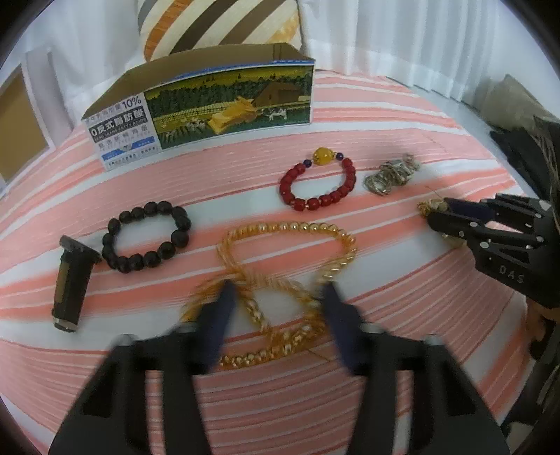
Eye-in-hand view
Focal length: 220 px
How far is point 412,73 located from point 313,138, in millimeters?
648
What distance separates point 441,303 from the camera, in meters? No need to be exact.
0.11
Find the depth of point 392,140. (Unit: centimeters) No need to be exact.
24
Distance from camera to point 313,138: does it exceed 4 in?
Yes.
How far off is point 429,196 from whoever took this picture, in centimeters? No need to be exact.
17
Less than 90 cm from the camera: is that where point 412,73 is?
Yes.
